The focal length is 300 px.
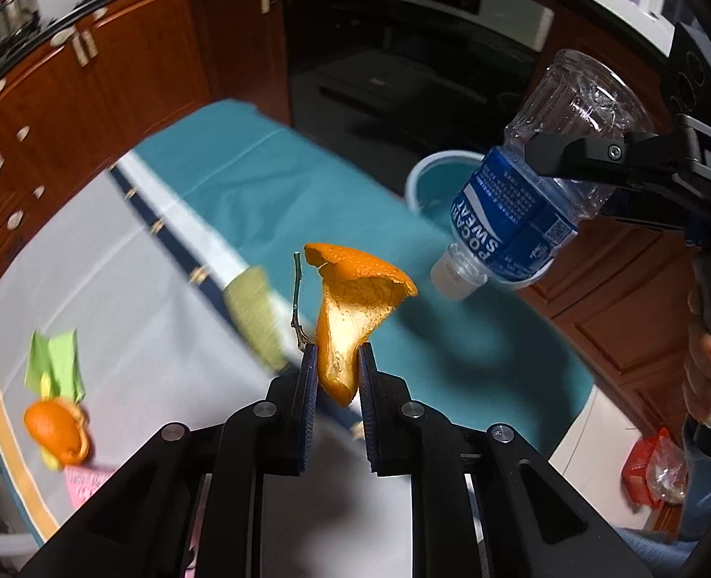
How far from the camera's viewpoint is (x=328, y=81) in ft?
1.974

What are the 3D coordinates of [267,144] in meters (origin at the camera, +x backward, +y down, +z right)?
(-0.303, -0.166, -0.100)

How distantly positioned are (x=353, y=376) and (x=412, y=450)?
52 millimetres

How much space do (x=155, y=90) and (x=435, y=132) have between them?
979 millimetres

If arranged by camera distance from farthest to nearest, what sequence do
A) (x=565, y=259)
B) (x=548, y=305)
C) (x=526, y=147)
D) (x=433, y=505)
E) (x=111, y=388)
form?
(x=548, y=305), (x=565, y=259), (x=111, y=388), (x=526, y=147), (x=433, y=505)

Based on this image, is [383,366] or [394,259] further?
[394,259]

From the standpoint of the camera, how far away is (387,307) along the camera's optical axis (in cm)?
13.1

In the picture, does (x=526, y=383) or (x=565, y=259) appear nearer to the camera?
(x=526, y=383)

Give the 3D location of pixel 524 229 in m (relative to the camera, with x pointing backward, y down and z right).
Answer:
(-0.110, -0.025, 0.072)

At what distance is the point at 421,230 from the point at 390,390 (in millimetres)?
200

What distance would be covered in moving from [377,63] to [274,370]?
60.8 cm

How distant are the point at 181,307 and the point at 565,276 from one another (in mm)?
717

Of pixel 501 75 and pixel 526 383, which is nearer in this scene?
pixel 526 383

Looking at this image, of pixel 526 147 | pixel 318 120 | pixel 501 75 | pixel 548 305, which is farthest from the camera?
pixel 318 120

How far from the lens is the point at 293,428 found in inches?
2.84

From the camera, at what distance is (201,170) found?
0.921ft

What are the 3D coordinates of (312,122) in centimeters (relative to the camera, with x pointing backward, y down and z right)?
(-75.8, -48.0, -11.7)

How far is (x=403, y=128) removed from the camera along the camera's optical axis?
59.1 centimetres

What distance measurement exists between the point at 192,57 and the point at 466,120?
1007 millimetres

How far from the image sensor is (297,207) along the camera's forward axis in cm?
26.4

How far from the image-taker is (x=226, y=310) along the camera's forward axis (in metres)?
0.214

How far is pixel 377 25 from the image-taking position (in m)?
0.410

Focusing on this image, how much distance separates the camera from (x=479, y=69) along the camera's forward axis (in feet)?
1.236
